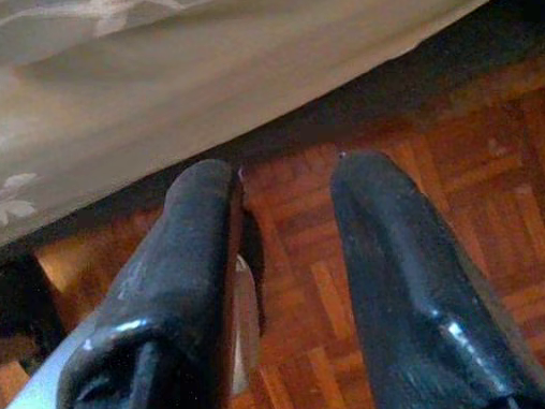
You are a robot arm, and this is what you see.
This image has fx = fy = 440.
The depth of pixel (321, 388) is 28.4 in.
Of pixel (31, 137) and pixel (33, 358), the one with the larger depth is pixel (33, 358).
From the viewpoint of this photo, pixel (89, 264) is 26.8 in away.
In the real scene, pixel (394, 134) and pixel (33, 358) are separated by 26.1 in, point to point.
